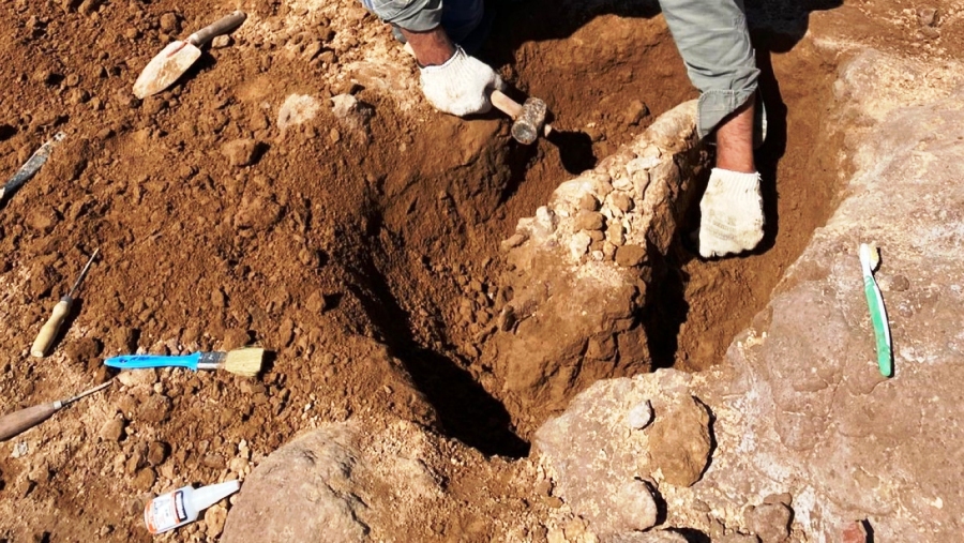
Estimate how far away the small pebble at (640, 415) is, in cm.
203.3
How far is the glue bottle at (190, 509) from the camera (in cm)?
190.8
